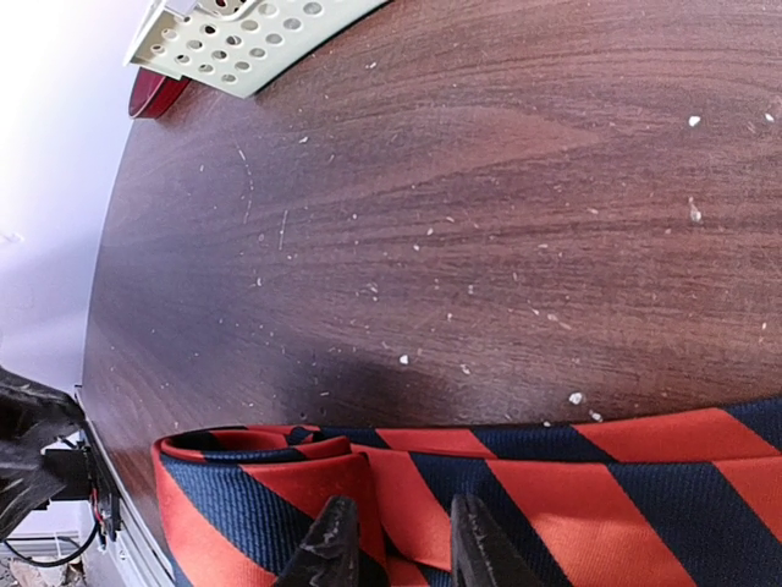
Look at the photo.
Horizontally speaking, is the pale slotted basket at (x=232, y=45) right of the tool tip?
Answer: no
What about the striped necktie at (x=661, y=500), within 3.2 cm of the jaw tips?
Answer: no
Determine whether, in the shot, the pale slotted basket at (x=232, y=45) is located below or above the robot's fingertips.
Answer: above
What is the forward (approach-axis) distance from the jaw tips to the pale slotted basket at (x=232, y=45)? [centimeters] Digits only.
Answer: 15.0
